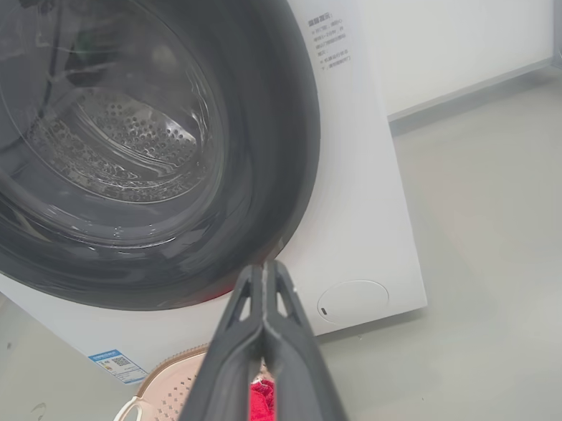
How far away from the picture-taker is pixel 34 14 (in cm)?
32.5

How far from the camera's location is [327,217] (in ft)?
1.356

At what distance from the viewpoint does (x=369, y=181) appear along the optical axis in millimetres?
390

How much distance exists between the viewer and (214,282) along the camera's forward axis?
0.439m

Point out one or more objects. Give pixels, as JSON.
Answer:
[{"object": "basket", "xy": [159, 407]}]

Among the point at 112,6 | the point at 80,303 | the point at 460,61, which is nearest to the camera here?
the point at 112,6

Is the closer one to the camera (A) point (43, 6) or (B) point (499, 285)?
(A) point (43, 6)

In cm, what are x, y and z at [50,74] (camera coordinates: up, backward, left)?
(14.6, -37.4, 24.7)

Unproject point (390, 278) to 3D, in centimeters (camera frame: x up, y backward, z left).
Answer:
(-9.2, -47.8, -14.5)

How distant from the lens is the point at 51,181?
42.5 cm

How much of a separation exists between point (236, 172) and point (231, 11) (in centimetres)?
14.1

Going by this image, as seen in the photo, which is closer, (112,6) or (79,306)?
(112,6)

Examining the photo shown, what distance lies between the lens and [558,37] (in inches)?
32.29

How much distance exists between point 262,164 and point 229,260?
0.438 ft

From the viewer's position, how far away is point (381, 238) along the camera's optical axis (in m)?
0.438

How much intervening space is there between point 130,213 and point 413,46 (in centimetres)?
68.9

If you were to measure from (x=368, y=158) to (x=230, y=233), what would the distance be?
16.7 cm

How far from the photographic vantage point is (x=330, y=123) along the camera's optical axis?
1.146 ft
